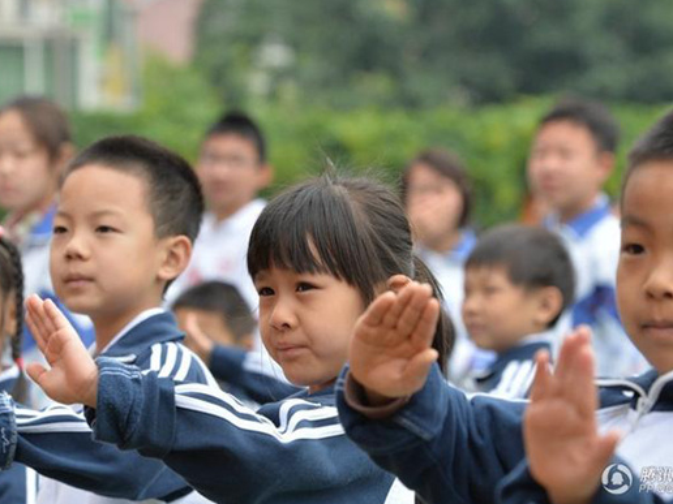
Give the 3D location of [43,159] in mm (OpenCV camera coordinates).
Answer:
(-1075, -340, 11520)

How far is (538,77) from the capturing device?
5396 cm

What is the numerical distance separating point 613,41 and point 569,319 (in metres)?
41.4

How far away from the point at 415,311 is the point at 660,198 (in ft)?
2.82

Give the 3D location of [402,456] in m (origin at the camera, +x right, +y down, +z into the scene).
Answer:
(0.09, 0.28, 4.36)

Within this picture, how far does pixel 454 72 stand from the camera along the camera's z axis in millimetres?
53134

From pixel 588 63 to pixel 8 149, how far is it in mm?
41813

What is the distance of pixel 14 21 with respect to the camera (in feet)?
194

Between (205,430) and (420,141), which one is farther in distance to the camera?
(420,141)

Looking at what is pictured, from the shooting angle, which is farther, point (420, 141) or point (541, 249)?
point (420, 141)

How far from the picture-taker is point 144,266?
22.9 ft

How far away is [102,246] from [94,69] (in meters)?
56.3

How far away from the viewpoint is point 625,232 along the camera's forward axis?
4.92 meters

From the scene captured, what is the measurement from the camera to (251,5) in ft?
175

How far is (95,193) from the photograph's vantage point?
692 cm

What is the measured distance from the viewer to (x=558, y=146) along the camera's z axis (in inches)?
517

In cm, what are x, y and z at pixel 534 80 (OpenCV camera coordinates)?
(341, -297, 5415)

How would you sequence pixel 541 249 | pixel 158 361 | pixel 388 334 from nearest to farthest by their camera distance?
pixel 388 334 → pixel 158 361 → pixel 541 249

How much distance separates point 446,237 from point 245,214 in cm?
95

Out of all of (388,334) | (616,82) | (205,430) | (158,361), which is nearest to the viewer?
(388,334)

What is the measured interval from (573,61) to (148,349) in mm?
47253

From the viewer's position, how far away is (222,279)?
12052mm

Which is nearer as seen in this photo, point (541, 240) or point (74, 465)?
point (74, 465)
